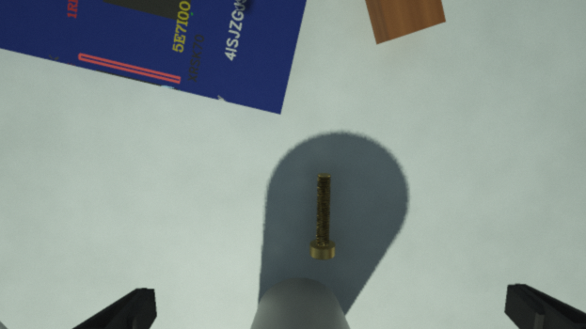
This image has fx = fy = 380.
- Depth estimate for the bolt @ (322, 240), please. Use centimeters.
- About 22.2 cm from the camera.
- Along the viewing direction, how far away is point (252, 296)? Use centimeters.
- Close to 24.2 cm.
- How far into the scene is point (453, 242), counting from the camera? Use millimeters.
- Close to 235 mm.
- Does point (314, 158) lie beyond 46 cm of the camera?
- No
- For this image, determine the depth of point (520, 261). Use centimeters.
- About 23.9 cm from the camera.
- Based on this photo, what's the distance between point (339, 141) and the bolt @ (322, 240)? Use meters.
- 0.058 m
